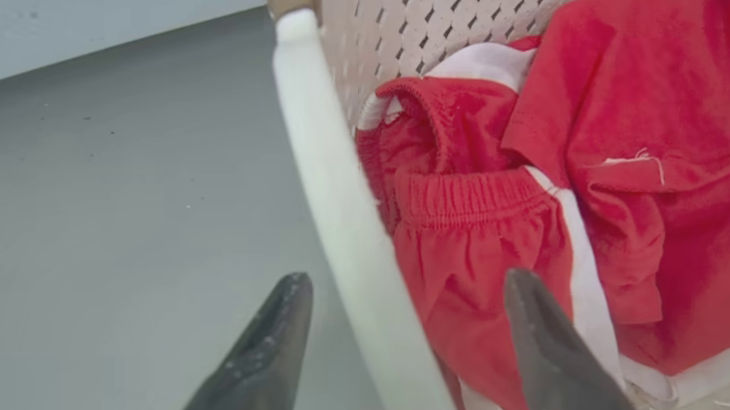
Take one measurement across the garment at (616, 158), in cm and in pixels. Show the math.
True size ≈ 20.6 cm
Edges: (555, 14), (715, 390)
Size in the image = √((715 - 555)² + (390 - 14)²) = 409 px
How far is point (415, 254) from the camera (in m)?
0.195
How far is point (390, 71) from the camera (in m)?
0.210
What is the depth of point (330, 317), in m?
0.254
